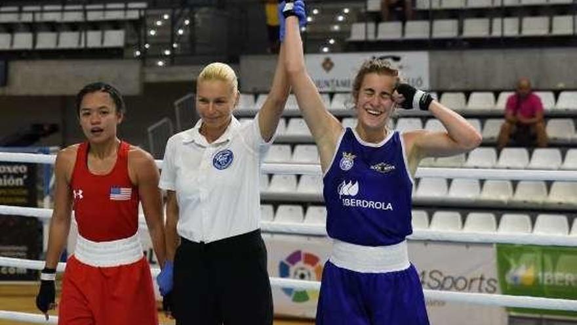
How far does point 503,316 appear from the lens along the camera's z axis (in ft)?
21.1

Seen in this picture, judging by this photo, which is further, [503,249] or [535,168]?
[535,168]

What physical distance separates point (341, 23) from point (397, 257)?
9312mm

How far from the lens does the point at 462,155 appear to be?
357 inches

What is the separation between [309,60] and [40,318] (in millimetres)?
6895

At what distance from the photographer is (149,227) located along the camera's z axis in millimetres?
3264

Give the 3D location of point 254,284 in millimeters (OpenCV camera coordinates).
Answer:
(-124, 438, 2973)

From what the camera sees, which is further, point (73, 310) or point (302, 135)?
point (302, 135)

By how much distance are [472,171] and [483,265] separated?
314cm

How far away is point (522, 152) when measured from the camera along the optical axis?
8.91 m

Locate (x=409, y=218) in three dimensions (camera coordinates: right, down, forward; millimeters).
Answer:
(414, 193, 2836)

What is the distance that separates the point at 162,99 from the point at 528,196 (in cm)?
686

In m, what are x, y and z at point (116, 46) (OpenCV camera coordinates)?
(-2.54, -1.70, 12.20)

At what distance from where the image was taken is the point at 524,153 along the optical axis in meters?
8.91

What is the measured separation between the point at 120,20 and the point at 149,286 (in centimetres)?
994

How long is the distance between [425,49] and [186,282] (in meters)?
8.10

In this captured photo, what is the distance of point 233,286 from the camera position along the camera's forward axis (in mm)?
2941

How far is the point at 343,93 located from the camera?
405 inches

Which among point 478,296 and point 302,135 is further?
point 302,135

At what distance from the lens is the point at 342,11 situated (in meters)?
11.9

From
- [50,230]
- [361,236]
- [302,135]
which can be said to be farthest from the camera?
[302,135]

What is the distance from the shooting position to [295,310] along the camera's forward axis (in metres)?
7.16

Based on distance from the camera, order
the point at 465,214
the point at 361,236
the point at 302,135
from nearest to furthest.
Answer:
the point at 361,236 < the point at 465,214 < the point at 302,135
